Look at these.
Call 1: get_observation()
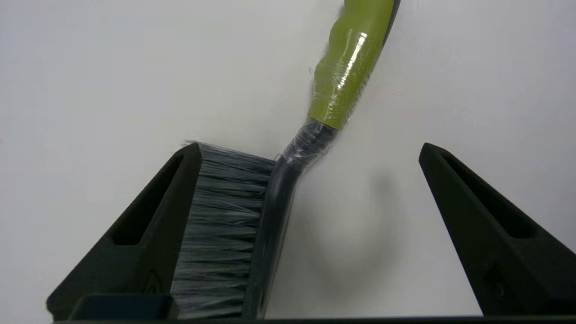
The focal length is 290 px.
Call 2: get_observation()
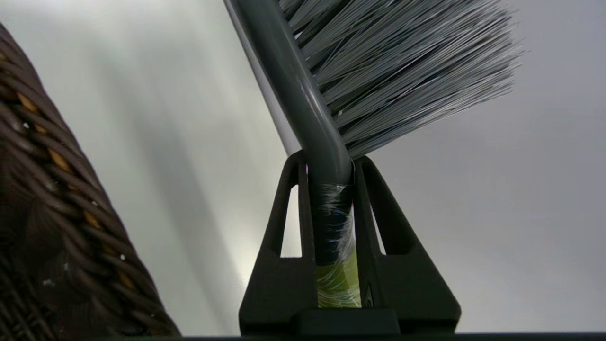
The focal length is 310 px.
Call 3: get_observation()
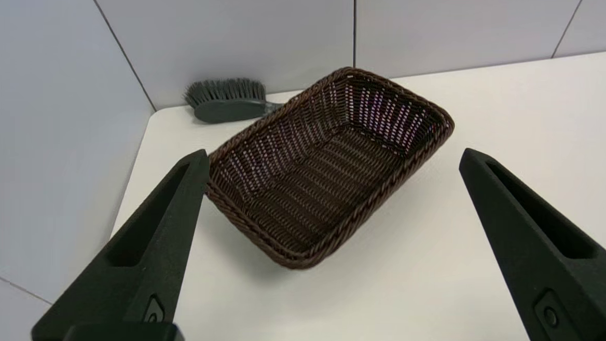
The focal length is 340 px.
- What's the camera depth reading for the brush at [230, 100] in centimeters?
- 60.0 cm.
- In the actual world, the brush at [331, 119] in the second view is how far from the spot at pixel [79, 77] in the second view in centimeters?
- 19.7 cm.
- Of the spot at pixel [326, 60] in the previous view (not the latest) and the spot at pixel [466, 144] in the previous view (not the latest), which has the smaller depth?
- The spot at pixel [326, 60] in the previous view (not the latest).
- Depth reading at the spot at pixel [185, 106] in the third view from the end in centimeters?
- 20.2 cm.
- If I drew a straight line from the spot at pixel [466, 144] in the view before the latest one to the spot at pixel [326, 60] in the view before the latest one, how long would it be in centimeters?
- 17.5 cm.
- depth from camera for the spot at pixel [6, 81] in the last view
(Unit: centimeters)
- 36.3 cm.
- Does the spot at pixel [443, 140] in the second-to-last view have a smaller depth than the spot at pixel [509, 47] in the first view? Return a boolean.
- False
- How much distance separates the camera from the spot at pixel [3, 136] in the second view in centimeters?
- 8.8 cm.
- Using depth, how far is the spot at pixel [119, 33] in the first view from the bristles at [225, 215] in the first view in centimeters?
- 14.6 cm.
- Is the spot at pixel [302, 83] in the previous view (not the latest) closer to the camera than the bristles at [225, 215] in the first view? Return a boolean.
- True
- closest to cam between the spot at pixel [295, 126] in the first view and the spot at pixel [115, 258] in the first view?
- The spot at pixel [115, 258] in the first view.
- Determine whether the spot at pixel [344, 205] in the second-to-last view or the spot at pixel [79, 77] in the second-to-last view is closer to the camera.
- The spot at pixel [344, 205] in the second-to-last view.
